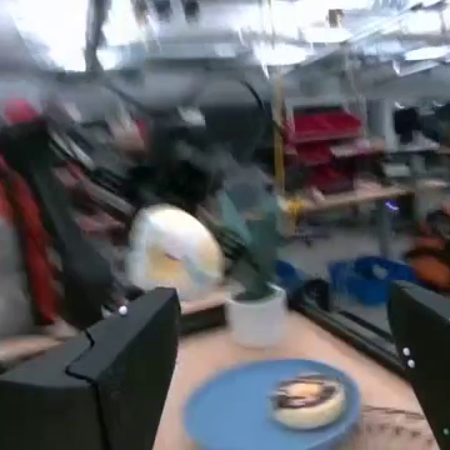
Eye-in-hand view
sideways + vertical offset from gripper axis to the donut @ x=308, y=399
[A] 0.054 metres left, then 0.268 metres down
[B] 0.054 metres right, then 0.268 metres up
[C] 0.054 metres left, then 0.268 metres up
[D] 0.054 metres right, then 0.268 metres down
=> [D] 0.054 metres right, then 0.268 metres down
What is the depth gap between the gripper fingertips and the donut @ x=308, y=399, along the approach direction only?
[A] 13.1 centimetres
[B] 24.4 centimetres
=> [B] 24.4 centimetres
